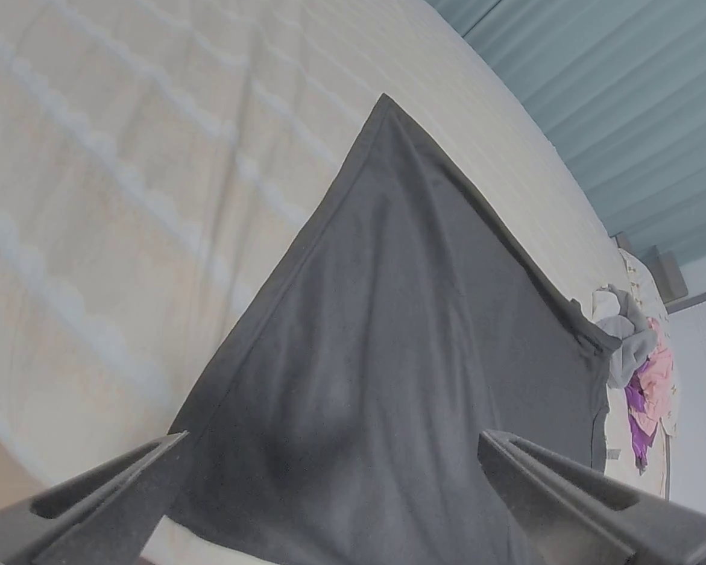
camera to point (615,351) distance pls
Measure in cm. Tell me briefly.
About 51.5 centimeters from the camera.
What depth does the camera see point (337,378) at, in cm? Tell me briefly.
I'd say 19.1 centimeters.
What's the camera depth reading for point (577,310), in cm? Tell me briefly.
Depth: 44.4 centimeters.
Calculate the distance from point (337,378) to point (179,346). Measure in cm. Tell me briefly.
Close to 9.5 centimeters.
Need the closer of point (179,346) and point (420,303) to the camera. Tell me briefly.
It's point (179,346).
